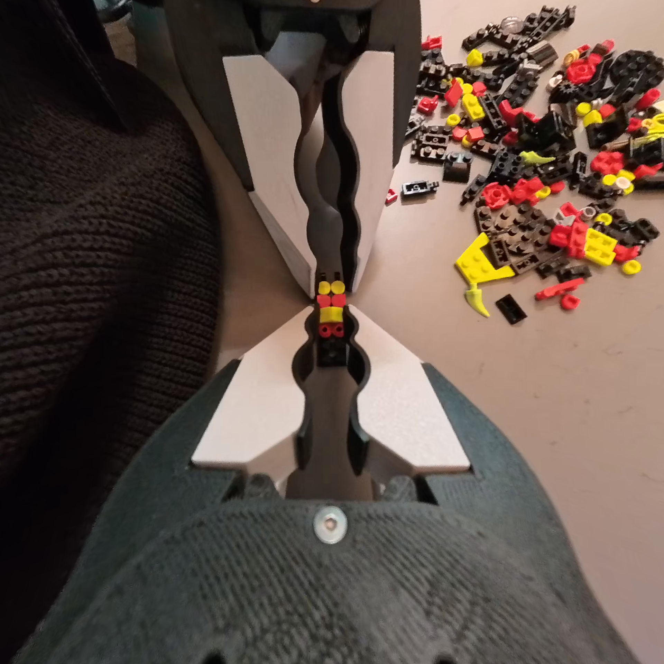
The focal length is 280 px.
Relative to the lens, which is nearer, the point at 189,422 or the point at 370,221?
the point at 189,422

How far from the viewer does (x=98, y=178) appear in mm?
119

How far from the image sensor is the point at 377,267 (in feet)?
0.556

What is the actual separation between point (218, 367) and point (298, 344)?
0.269 ft

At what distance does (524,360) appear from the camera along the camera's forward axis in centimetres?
15.4

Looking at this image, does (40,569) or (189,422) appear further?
(40,569)

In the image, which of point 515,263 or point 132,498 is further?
point 515,263

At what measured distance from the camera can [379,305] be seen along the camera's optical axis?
165 mm

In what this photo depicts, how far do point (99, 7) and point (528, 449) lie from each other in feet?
1.395

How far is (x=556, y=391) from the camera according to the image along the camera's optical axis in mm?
150

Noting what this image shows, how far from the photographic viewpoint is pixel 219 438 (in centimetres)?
6.9

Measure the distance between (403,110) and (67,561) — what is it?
0.241 metres

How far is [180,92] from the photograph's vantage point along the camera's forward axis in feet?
0.660

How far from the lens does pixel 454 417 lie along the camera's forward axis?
0.075m

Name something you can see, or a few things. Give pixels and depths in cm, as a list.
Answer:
- dark knitted garment [89,287]: 10.2 cm
- lego assembly [331,319]: 15.3 cm
- bench [502,413]: 14.9 cm

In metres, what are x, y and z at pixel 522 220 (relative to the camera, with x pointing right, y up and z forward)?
(0.113, 0.066, 0.166)

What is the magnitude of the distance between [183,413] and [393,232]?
151mm

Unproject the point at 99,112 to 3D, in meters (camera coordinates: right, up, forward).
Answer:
(-0.116, 0.110, 0.139)
